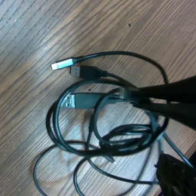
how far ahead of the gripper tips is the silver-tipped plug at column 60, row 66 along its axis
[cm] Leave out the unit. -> 15.7
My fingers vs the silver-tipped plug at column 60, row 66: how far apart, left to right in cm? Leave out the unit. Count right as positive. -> -1.7
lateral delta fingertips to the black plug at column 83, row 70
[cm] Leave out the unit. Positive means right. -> +1.3
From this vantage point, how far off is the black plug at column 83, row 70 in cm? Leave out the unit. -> 24.2
